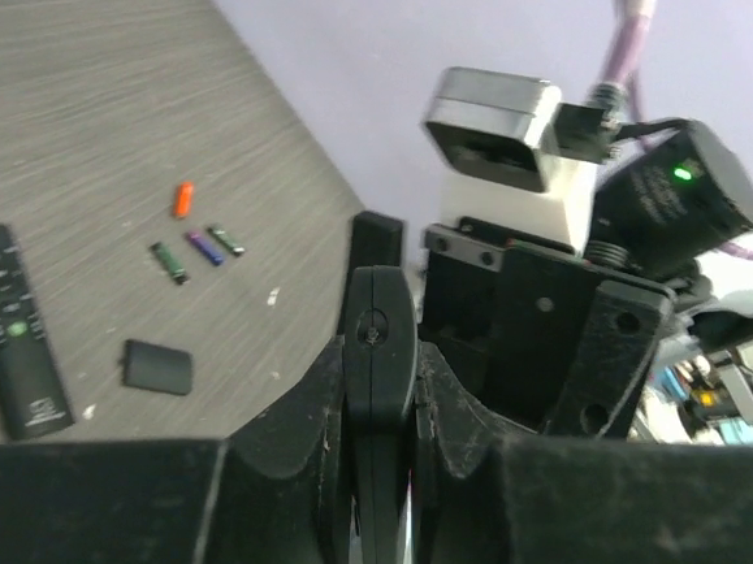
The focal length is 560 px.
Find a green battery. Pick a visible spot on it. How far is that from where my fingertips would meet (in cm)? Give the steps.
Where the fingertips would meet: pixel (376, 349), depth ≈ 14.9 cm
Green battery: pixel (160, 251), depth ≈ 50.1 cm
Forward = object depth − fingertip depth = 50.1 − 14.9 = 35.2 cm
Right of the fingertips ≈ -20.1 cm
Down from the fingertips ≈ -4.4 cm
Distance = √(forward² + right² + down²) = √(35.2² + (-20.1)² + (-4.4)²) = 40.8 cm
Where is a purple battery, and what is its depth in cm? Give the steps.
Pixel: (211, 252)
Opposite edges: (188, 231), (220, 263)
Size in pixels = √((220 − 188)² + (263 − 231)²) = 45 px
True size ≈ 4.3 cm
Depth = focal length × true size ÷ size in pixels = 560 × 4.3 ÷ 45 = 53.5 cm
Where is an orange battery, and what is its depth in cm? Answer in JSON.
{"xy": [184, 196], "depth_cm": 54.4}
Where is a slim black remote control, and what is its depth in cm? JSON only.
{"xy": [4, 313], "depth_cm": 36.6}
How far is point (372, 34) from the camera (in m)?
0.742
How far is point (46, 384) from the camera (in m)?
0.368
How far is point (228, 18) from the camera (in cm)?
77.2
